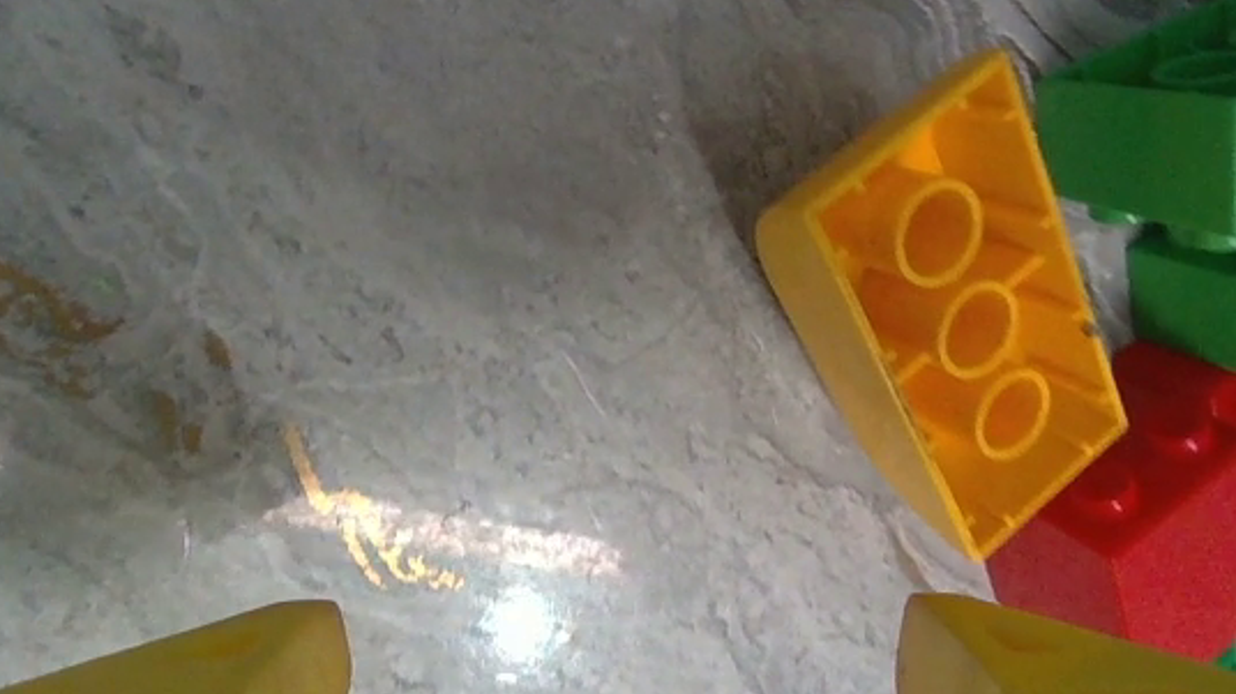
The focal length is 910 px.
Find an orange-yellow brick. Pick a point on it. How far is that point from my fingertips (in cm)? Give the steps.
Where the fingertips would meet: pixel (618, 648), depth ≈ 9.3 cm
Orange-yellow brick: pixel (921, 266), depth ≈ 11.1 cm
Forward = object depth - fingertip depth = 11.1 - 9.3 = 1.8 cm
Right of the fingertips ≈ 3.7 cm
Down from the fingertips ≈ -4.0 cm
Total distance = √(forward² + right² + down²) = √(1.8² + 3.7² + (-4.0)²) = 5.7 cm
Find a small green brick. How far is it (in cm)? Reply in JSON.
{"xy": [1186, 127], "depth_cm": 11.7}
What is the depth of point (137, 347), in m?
0.098
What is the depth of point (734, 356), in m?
0.129
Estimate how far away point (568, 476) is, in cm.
12.4
